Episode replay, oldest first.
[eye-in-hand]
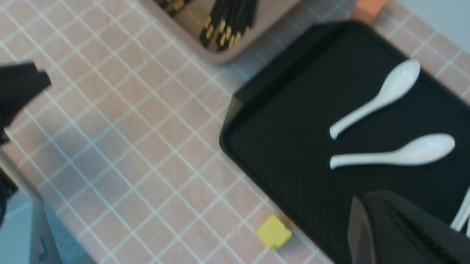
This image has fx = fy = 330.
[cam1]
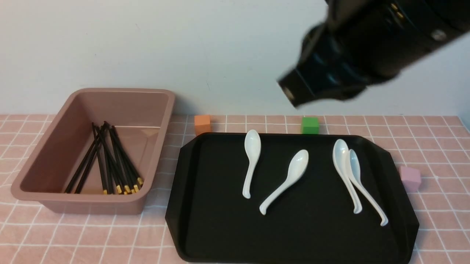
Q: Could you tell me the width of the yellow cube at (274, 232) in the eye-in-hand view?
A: 1.4 inches
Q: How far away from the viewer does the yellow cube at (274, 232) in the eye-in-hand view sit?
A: 16.6 inches
